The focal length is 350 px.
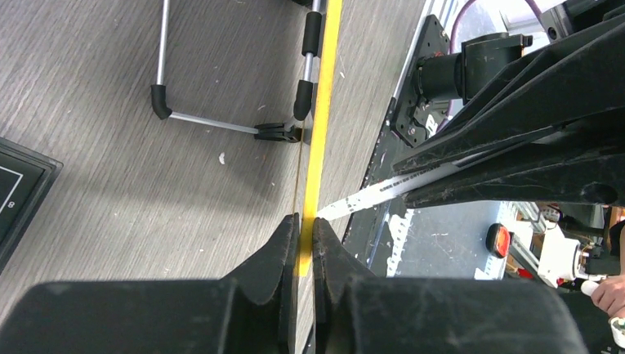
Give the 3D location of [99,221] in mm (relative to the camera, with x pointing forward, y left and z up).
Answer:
(252, 155, -33)

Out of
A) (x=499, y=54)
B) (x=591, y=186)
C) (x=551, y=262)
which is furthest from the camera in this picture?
(x=551, y=262)

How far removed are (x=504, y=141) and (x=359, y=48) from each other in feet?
1.106

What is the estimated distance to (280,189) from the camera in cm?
36.6

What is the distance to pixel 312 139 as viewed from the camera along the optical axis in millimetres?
146

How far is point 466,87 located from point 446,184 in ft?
1.151

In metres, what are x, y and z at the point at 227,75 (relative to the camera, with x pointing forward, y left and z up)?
(0.315, 0.076, 0.090)

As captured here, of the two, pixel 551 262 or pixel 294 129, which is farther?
pixel 551 262

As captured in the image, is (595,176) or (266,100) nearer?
(595,176)

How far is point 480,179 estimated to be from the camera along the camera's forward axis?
14.1 centimetres

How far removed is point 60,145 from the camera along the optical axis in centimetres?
23.4

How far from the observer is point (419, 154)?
0.156m

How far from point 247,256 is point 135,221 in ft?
0.368

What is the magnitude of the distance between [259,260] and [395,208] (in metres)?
0.435

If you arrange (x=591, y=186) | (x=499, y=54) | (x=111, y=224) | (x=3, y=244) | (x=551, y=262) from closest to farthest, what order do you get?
(x=591, y=186), (x=3, y=244), (x=111, y=224), (x=499, y=54), (x=551, y=262)

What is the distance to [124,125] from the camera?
0.260 metres

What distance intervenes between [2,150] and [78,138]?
46mm

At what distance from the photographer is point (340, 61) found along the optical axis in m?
0.413

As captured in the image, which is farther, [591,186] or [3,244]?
[3,244]

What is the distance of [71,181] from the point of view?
24.0 cm

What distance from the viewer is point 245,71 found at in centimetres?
32.7

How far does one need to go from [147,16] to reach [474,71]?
365 millimetres

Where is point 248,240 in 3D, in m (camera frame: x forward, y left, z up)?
(0.342, 0.062, -0.062)
